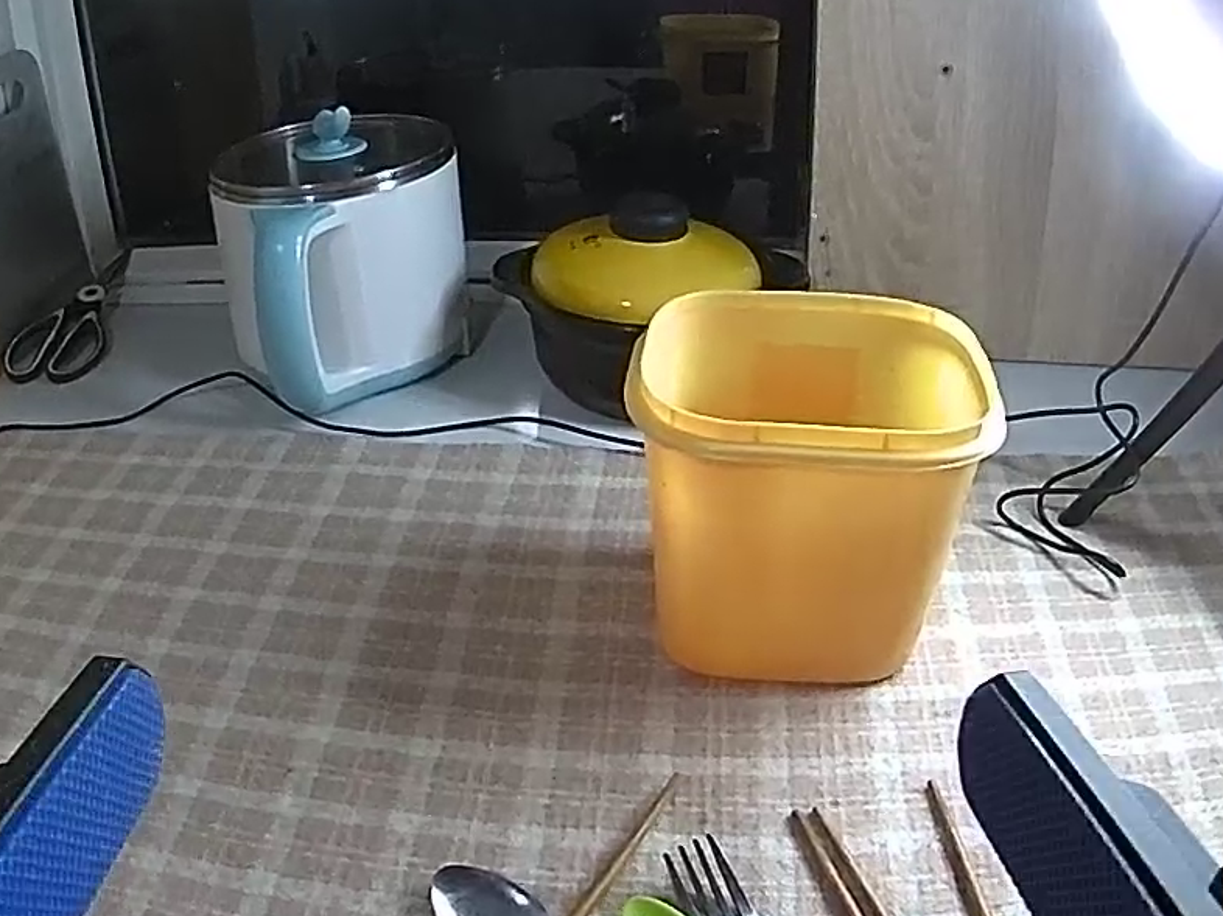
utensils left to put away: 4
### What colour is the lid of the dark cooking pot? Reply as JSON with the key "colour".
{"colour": "yellow"}

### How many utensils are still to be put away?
4 utensils

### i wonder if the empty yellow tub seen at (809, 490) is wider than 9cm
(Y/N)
Y.

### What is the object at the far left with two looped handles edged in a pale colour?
It is a pair of scissors.

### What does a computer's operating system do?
It manages the computer's hardware and lets other programs run.

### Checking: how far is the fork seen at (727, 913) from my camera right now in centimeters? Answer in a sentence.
The depth is 31cm.

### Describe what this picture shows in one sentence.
An open yellow-orange tub stands on a checked cloth, with cutlery and chopsticks in front of it, cooking pots behind it and a gripper's jaws at the sides.

